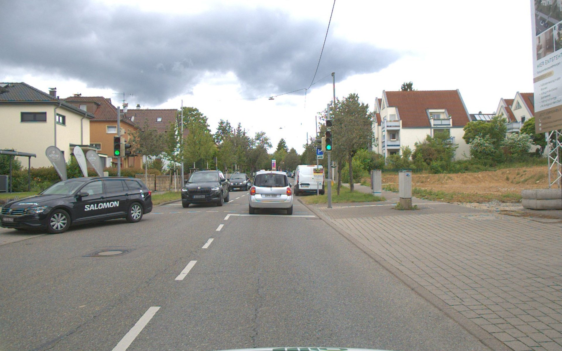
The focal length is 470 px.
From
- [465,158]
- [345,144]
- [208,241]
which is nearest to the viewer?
[208,241]

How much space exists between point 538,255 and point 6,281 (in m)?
8.80

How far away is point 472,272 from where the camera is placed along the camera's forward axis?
7281 millimetres

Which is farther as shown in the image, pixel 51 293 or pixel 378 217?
pixel 378 217

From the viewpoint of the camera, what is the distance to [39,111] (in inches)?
1472

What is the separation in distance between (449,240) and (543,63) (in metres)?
9.15

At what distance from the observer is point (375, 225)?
13555mm

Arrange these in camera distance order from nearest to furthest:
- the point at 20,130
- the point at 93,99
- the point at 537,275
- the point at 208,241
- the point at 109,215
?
the point at 537,275, the point at 208,241, the point at 109,215, the point at 20,130, the point at 93,99

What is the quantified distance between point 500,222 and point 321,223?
5169 millimetres

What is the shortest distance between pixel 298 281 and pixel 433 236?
17.8 feet

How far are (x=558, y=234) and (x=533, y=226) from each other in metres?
1.30

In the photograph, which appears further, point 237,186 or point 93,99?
point 93,99

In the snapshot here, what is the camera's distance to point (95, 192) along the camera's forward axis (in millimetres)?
14477

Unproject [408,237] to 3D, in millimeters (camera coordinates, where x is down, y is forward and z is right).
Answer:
(1457, 11077, 2886)

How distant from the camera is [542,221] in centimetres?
1273

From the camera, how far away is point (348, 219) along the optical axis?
619 inches

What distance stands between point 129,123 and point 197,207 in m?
36.9

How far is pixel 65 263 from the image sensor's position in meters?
8.30

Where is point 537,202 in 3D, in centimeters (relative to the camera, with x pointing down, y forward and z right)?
(93, 1553, 827)

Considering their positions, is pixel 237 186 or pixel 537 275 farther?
pixel 237 186

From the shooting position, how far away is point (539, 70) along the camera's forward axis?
16.4 m

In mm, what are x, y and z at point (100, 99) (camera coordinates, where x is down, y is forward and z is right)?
(-8200, 55918, -21931)

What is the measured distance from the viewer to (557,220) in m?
12.8
